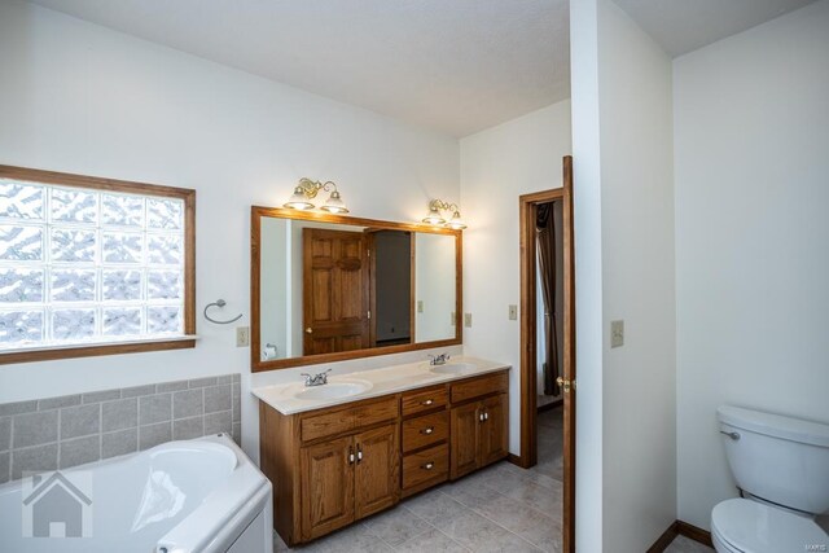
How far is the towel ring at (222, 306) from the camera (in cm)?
230.1
